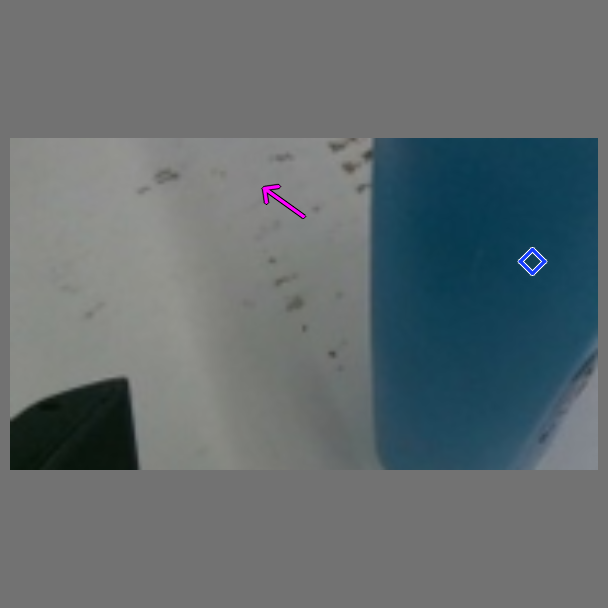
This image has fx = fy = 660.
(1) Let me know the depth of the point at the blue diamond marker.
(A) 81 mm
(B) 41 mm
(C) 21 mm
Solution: (A)
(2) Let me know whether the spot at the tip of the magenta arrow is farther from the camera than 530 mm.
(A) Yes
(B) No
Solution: (B)
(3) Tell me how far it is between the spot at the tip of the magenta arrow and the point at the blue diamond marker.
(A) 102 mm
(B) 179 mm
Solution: (B)
